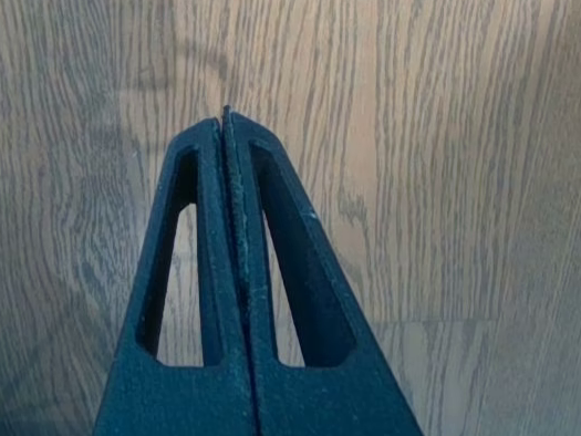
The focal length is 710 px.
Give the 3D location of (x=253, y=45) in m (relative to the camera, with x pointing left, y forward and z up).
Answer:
(0.023, 0.409, 0.101)

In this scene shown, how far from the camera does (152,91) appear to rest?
1.352 feet

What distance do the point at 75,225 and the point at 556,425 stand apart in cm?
38.2

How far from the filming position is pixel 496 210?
18.98 inches

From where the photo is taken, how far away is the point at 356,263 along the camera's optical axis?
487 millimetres

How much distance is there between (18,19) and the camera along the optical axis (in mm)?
379

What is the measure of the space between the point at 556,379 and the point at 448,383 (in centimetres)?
7.5

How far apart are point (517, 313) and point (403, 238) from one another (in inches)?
4.05

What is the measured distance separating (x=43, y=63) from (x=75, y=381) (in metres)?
0.237

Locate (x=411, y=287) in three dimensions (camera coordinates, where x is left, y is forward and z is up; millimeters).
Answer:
(-76, 501, -44)

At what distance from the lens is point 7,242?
0.444 metres

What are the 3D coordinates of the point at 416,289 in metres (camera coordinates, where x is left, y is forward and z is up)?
(-0.080, 0.503, -0.046)

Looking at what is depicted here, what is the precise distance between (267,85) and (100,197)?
126 mm

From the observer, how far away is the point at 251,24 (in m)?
0.404

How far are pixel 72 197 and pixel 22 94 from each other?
74mm

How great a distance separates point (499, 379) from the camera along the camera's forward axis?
0.547m

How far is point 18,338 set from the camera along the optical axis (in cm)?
48.1

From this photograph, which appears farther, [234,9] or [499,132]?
[499,132]

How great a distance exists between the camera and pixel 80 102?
408 millimetres
